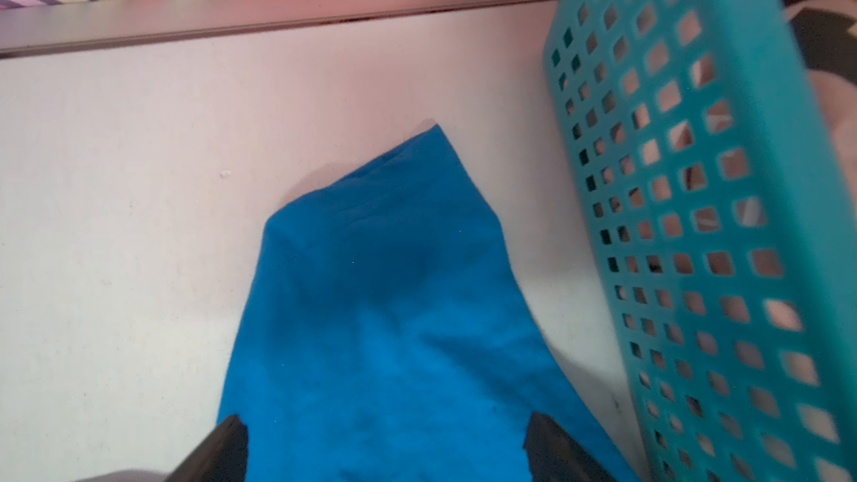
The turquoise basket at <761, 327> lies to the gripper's right.
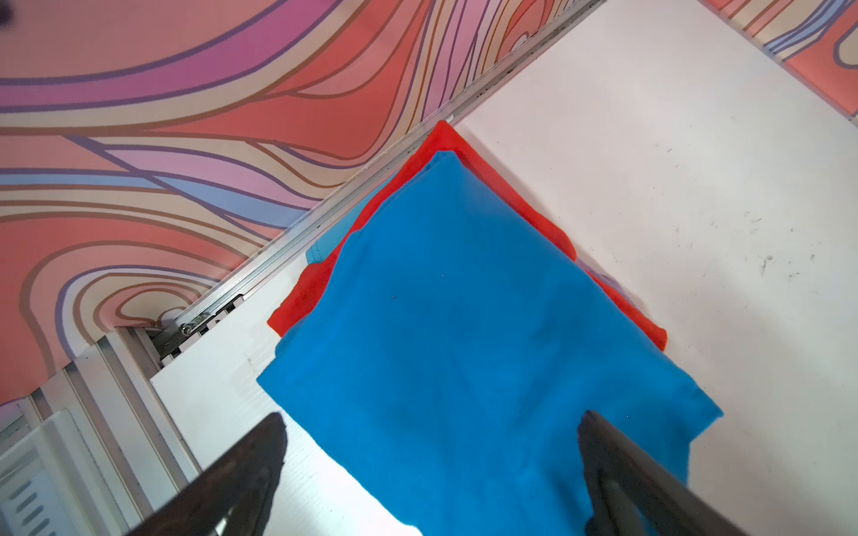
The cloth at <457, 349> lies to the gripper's right.
